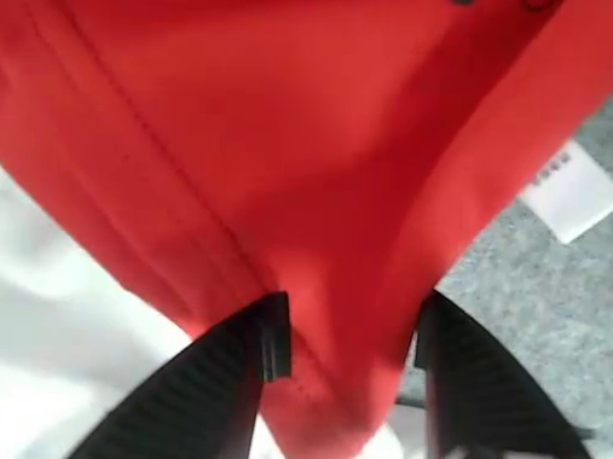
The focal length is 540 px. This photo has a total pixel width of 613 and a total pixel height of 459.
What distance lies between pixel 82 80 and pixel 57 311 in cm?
5.0

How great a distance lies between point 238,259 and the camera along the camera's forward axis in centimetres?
12.5

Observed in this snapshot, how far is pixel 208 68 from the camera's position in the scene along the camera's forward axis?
11.3 cm

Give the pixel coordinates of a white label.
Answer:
[570,192]

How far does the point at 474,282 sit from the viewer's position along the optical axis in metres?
0.159

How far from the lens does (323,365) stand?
13.3 centimetres

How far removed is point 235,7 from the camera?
0.110m

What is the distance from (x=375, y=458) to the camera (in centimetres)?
15.6

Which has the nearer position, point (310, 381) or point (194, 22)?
point (194, 22)

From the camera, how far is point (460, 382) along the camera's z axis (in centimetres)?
9.7

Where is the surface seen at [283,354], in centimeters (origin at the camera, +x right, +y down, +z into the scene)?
(-0.5, 2.8, 12.2)

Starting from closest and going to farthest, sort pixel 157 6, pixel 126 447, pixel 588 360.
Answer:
pixel 126 447
pixel 157 6
pixel 588 360

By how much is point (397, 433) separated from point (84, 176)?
0.111 meters

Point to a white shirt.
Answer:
(34, 331)

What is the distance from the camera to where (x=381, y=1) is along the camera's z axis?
11.4 cm

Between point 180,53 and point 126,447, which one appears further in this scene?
point 180,53

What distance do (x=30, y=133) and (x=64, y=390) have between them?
5.5 centimetres

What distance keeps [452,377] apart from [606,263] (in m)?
0.092

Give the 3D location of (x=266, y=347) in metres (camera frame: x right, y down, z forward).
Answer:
(-0.009, 0.025, 0.119)
